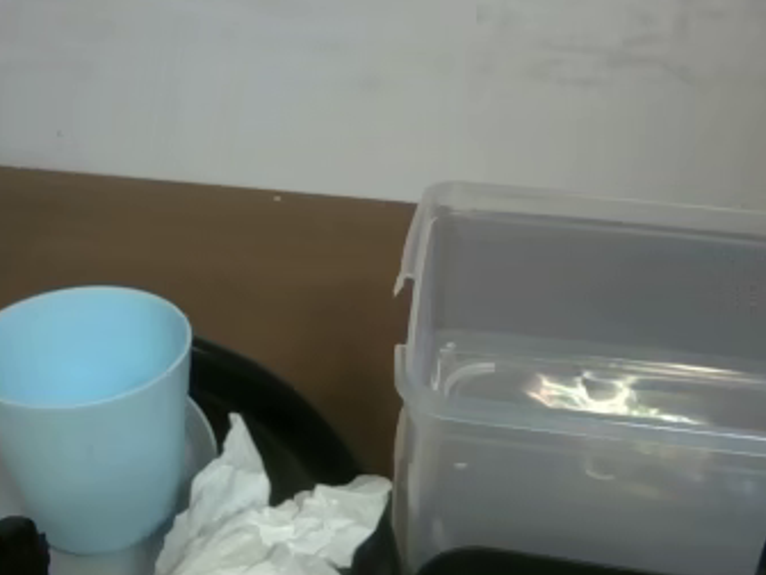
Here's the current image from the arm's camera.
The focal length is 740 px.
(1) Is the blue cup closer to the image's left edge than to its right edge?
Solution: yes
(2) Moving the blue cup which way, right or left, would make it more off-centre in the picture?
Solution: left
